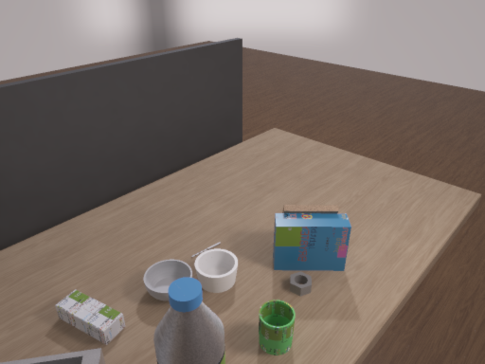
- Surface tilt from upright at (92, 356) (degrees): 90
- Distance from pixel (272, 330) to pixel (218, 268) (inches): 7.2
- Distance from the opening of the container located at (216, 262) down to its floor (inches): 1.2
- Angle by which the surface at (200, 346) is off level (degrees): 61
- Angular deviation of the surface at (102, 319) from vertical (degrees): 90
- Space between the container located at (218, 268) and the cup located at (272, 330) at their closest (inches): 3.5
